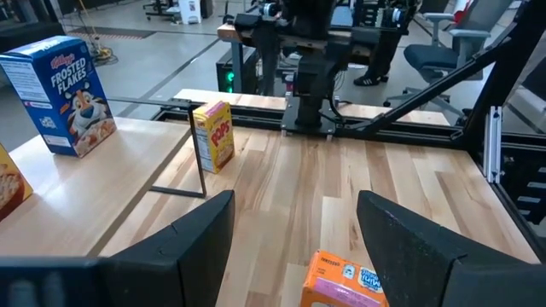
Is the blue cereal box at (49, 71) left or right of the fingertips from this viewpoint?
left
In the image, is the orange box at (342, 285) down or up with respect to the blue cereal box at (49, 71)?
down
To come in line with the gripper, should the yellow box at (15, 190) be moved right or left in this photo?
right
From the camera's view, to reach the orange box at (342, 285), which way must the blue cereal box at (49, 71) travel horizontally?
right
